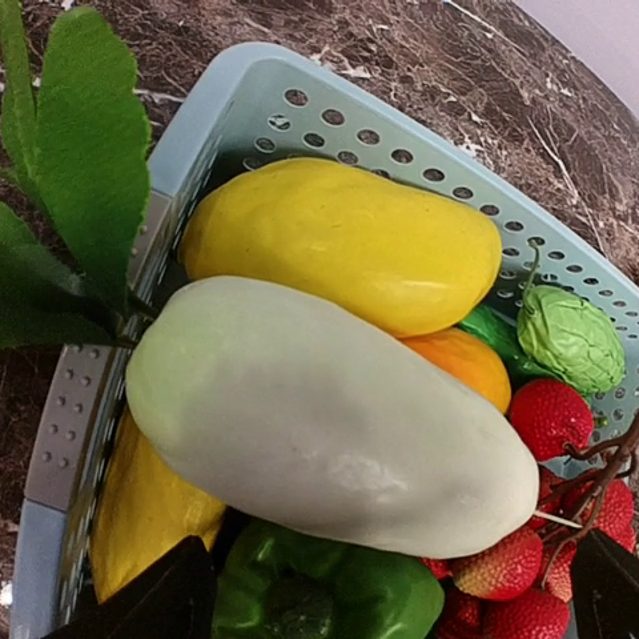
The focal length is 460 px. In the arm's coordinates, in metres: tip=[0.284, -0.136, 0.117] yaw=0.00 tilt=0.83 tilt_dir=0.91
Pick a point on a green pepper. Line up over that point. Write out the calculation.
Green pepper: at (322, 599)
Where the gripper would land: (368, 550)
Error right in the image ~ -0.002 m
Error up in the image ~ -0.022 m
Image right, in the arm's axes = (cos(yaw), sin(yaw)) = (cos(0.00), sin(0.00)) = (1.000, 0.000)
Image up, in the arm's axes = (-sin(yaw), cos(yaw)) = (0.000, 1.000)
Move = error right * image right + error up * image up = -0.002 * (1.000, 0.000) + (-0.022) * (0.000, 1.000) = (-0.002, -0.022) m
Target = tip + move = (0.284, -0.136) + (-0.002, -0.022) = (0.282, -0.158) m
Distance to move = sqrt((-0.002)**2 + (-0.022)**2) = 0.022 m
Lined up before the move (within 0.02 m)? 0.022 >= 0.02, so no
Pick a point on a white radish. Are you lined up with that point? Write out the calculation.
White radish: at (329, 413)
Where the gripper would land: (368, 550)
Error right in the image ~ -0.017 m
Error up in the image ~ 0.035 m
Image right, in the arm's axes = (cos(yaw), sin(yaw)) = (cos(0.00), sin(0.00)) = (1.000, 0.000)
Image up, in the arm's axes = (-sin(yaw), cos(yaw)) = (0.000, 1.000)
Move = error right * image right + error up * image up = -0.017 * (1.000, 0.000) + 0.035 * (0.000, 1.000) = (-0.017, 0.035) m
Target = tip + move = (0.284, -0.136) + (-0.017, 0.035) = (0.267, -0.101) m
Distance to move = sqrt((-0.017)**2 + 0.035**2) = 0.039 m
Lined up (within 0.02 m)? 0.039 >= 0.02, so no
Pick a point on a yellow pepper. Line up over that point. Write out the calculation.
Yellow pepper: at (342, 260)
Where the gripper would land: (368, 550)
Error right in the image ~ 0.006 m (measured parallel to the ground, though from here the point appears left of the landing spot)
Error up in the image ~ 0.082 m
Image right, in the arm's axes = (cos(yaw), sin(yaw)) = (cos(0.00), sin(0.00)) = (1.000, 0.000)
Image up, in the arm's axes = (-sin(yaw), cos(yaw)) = (0.000, 1.000)
Move = error right * image right + error up * image up = 0.006 * (1.000, 0.000) + 0.082 * (0.000, 1.000) = (0.006, 0.082) m
Target = tip + move = (0.284, -0.136) + (0.006, 0.082) = (0.290, -0.054) m
Distance to move = sqrt(0.006**2 + 0.082**2) = 0.082 m
Lined up before the move (within 0.02 m)? 0.082 >= 0.02, so no
